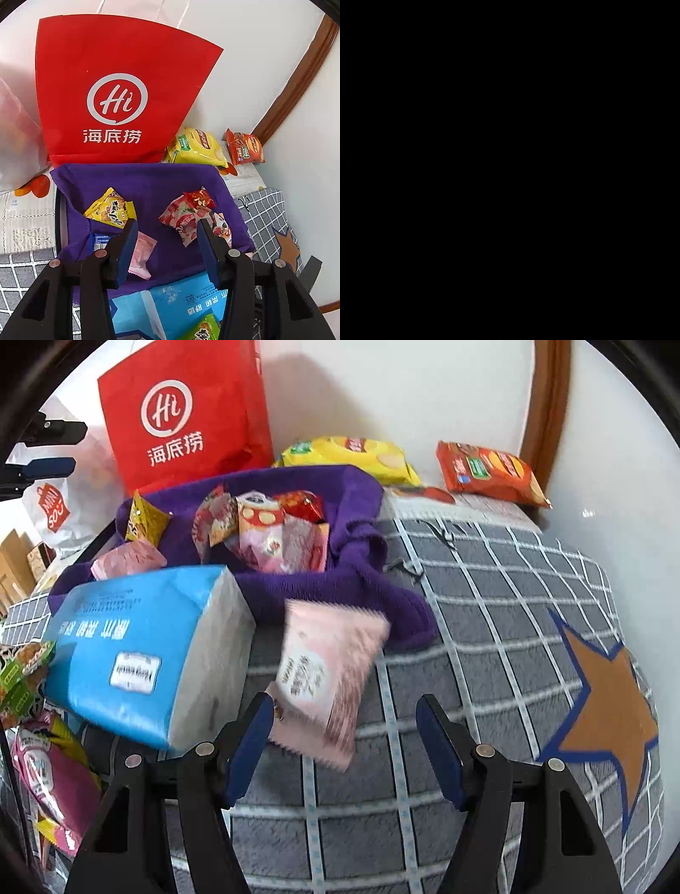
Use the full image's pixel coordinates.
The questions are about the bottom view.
Prompt: The loose pink packet @ [327, 668] to the blue tissue pack @ [140, 647], how far?
A. 4 centimeters B. 9 centimeters C. 2 centimeters D. 1 centimeter
Response: B

Prompt: Tell me the distance from the viewpoint to the orange chip bag @ [488, 466].
A. 43 centimeters B. 29 centimeters C. 20 centimeters D. 13 centimeters
Response: B

Prompt: the loose pink packet @ [327, 668] or the blue tissue pack @ [140, 647] nearer to camera
A. the loose pink packet B. the blue tissue pack
Response: B

Prompt: is the spot at [471, 616] nearer to camera compared to the yellow chip bag @ [357, 455]
A. No B. Yes
Response: B

Prompt: Please give distance of the orange chip bag @ [488, 466] from the yellow chip bag @ [357, 455].
A. 20 centimeters B. 4 centimeters C. 12 centimeters D. 7 centimeters
Response: A

Prompt: For this image, is the camera closer to the spot at [131, 601] or not, when compared with the spot at [456, 562]?
A. Yes B. No
Response: A

Prompt: Quick one: the spot at [461, 609] nearer the lens than the spot at [438, 412]?
A. No B. Yes
Response: B

